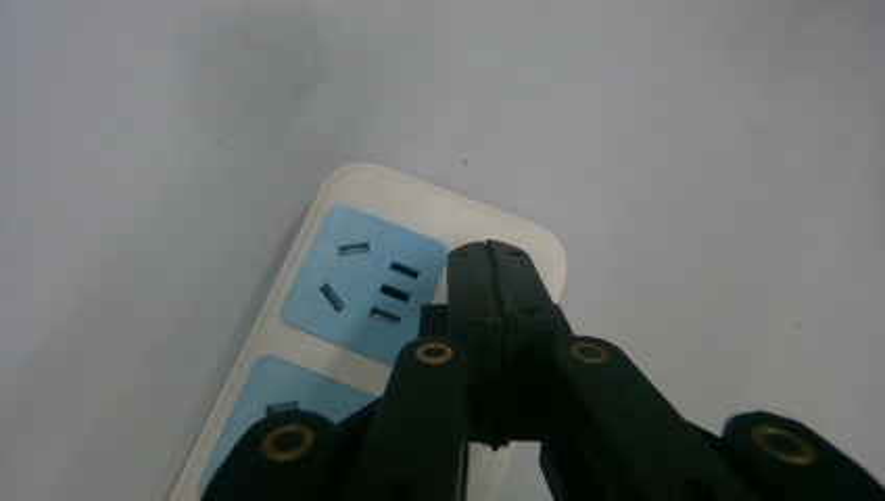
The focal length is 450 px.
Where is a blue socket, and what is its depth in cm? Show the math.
Location: (366, 284)
Endpoints: (338, 346), (389, 223)
Apparent size = √((389 − 338)² + (346 − 223)²) = 133 px
Physical size ≈ 3.4 cm
Distance from the camera = focal length × physical size ÷ apparent size = 450 × 3.4 ÷ 133 = 11.5 cm
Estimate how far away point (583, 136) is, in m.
0.16
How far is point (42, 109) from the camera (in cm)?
15.5
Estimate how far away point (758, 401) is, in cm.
14.0
